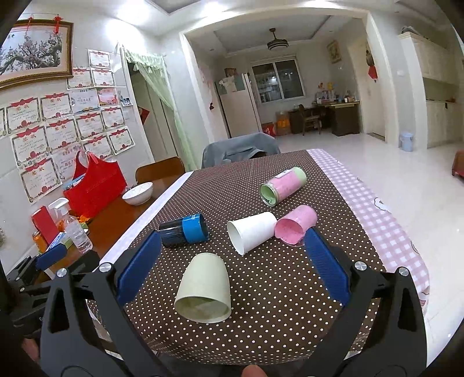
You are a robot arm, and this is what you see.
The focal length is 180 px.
Q1. Would a block dropped immediately to the image-right of the pink-and-green tumbler crowd the space between the pink-and-green tumbler and the pale green cup located at 204,287?
A1. no

Q2. If the pink-and-green tumbler were nudged slightly to the left from the camera's view, would the pink-and-green tumbler and the pale green cup located at 204,287 end up further apart or closer together?
A2. closer together

Q3. If the gripper always grabs whichever remaining object is closest to the camera, would it grab the pale green cup located at 204,287 later than the white paper cup located at 251,232?
A3. no

Q4. If the pale green cup located at 204,287 and the pink cup located at 296,225 were lined up directly in front of the lens without changing how far each is from it, which would stay fully visible, the pink cup located at 296,225 or the pale green cup located at 204,287?
A4. the pale green cup

